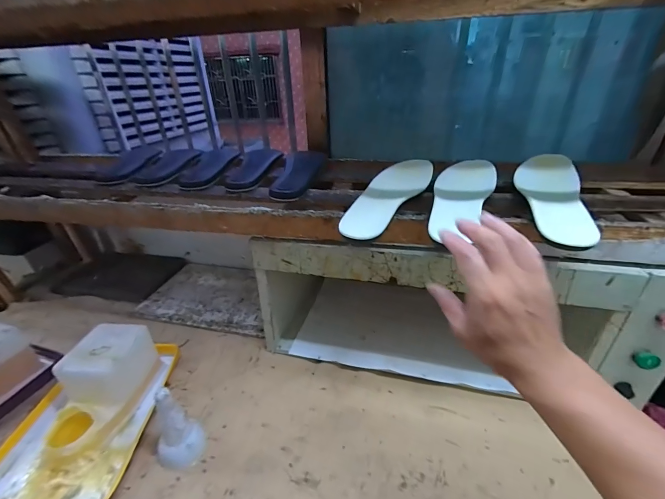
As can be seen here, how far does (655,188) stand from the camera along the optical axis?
1.689 feet

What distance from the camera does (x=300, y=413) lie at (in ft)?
1.844

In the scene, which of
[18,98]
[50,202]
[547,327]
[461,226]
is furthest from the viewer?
[18,98]

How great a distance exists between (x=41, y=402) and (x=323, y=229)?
593mm

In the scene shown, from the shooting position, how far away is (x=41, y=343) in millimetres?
714

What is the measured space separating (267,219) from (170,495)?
1.430 ft

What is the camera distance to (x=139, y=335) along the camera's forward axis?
0.590m

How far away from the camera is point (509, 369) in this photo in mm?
276

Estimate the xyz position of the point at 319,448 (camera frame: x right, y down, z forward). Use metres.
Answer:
(-0.022, 0.325, 0.510)

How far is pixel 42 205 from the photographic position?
61.0 centimetres

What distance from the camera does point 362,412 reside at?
21.95 inches

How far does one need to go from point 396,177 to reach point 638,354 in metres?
0.451

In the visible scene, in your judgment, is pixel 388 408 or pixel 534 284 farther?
pixel 388 408

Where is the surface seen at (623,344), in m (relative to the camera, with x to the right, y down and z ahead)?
(0.435, 0.142, 0.467)

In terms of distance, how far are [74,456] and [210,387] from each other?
0.695 ft

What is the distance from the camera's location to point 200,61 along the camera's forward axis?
3.608ft

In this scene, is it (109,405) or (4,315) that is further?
(4,315)

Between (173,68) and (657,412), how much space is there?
5.014 ft

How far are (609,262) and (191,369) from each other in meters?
0.754

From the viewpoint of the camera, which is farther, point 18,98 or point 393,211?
point 18,98

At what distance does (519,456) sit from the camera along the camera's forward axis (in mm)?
487

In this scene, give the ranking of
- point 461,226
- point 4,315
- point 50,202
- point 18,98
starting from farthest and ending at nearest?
1. point 18,98
2. point 4,315
3. point 50,202
4. point 461,226

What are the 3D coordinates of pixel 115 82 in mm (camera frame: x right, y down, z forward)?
(-842, -648, 1206)
